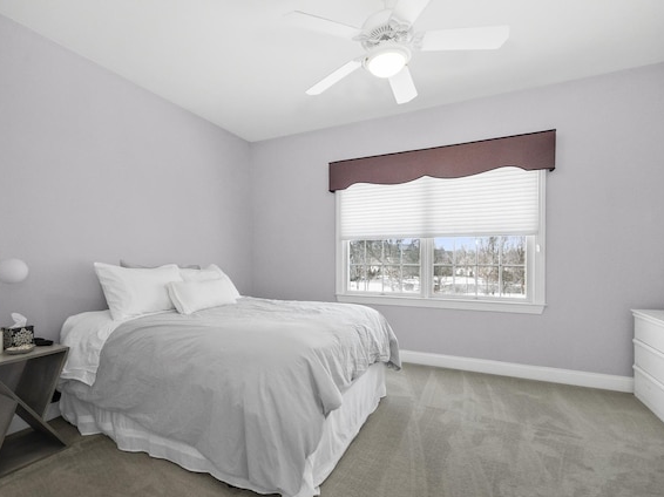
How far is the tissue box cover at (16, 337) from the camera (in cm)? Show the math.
Edge pixels: (2, 337), (34, 337)
Real size ≈ 18.0 cm
Size in pixels = 34 - 2 = 32 px
Focal length ≈ 350 px
Distance from the camera = focal length × real size / size in pixels = 350 × 18.0 / 32 = 196.9 cm
